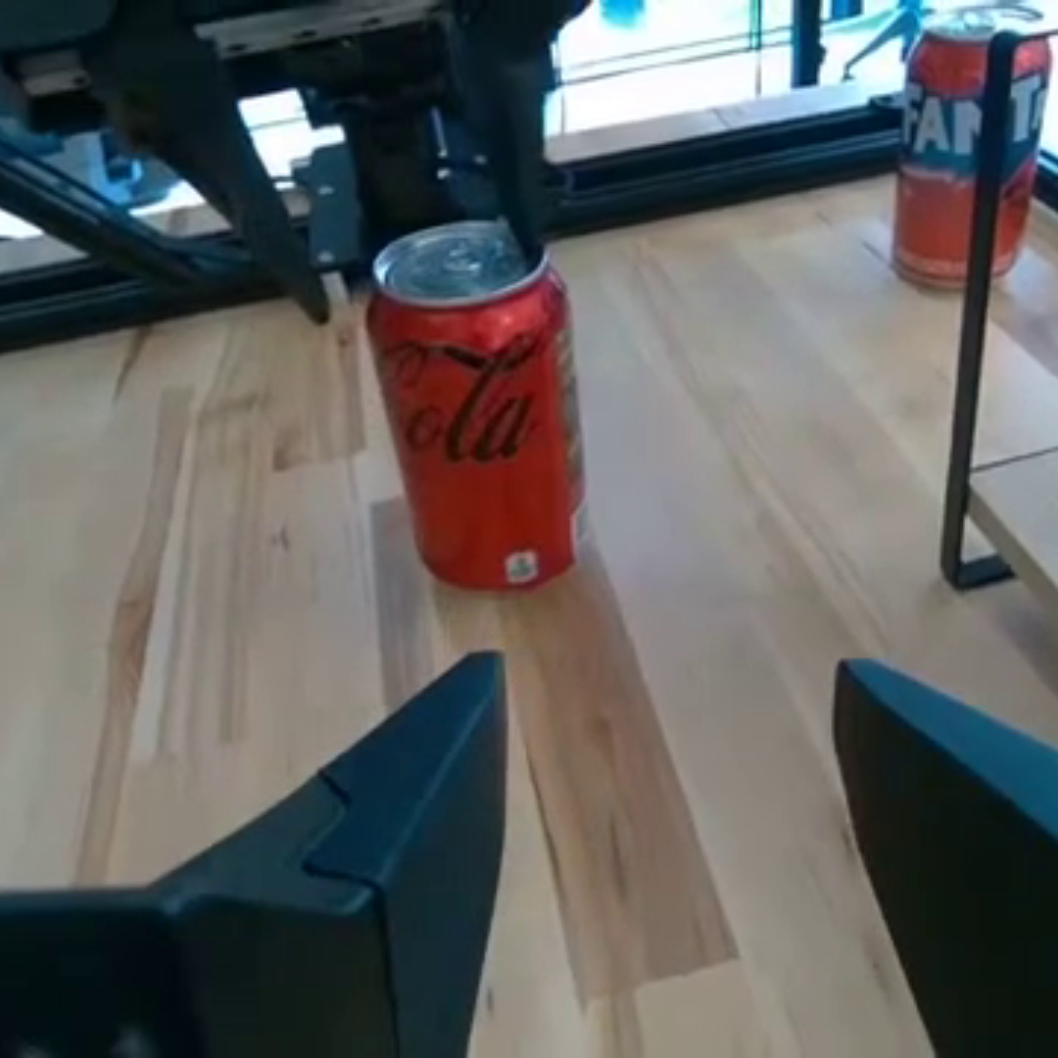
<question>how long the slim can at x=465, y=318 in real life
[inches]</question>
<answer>about 4.9 in</answer>
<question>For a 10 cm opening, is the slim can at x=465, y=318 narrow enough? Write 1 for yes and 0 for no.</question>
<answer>1</answer>
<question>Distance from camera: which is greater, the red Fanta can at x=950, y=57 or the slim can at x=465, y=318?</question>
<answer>the red Fanta can</answer>
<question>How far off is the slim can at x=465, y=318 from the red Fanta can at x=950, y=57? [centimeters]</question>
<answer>about 28.4 cm</answer>
